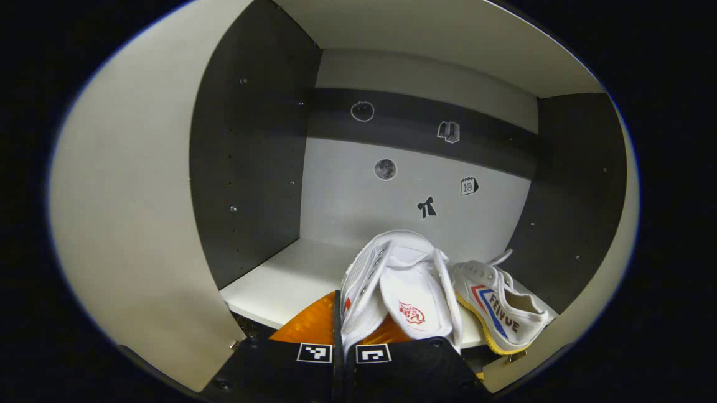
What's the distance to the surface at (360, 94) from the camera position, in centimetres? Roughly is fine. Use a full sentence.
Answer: The range from the camera to the surface at (360, 94) is 29 cm.
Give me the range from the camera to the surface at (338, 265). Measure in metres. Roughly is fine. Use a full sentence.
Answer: From where the picture was taken, the surface at (338, 265) is about 0.30 m away.
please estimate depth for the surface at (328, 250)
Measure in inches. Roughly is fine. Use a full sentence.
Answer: The z-distance from the camera to the surface at (328, 250) is 14 in.
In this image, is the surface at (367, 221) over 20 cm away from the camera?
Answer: yes
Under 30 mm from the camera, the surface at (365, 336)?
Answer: no
